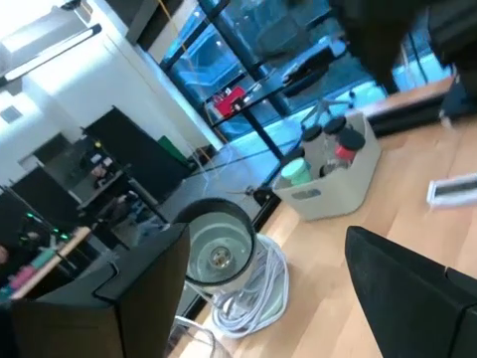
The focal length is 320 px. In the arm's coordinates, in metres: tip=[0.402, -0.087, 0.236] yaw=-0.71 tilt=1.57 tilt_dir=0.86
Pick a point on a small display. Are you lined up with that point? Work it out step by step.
Small display: at (470, 185)
Where the gripper would land if lowered straight down: below the picture
Gap right in the picture ≈ 0.176 m
Gap up in the picture ≈ 0.260 m
Picture right, in the arm's axes = (cos(yaw), sin(yaw)) = (cos(-0.71), sin(-0.71)) = (0.758, -0.652)
Picture up, in the arm's axes = (-sin(yaw), cos(yaw)) = (0.652, 0.758)
Move = gap right · picture right + gap up · picture up = 0.176 · (0.758, -0.652) + 0.260 · (0.652, 0.758) = (0.303, 0.082) m
Target = tip + move = (0.402, -0.087) + (0.303, 0.082) = (0.705, -0.005) m
Distance to move = √(0.303² + 0.082²) = 0.314 m
Lined up (within 0.02 m)? 0.314 ≥ 0.02, so no
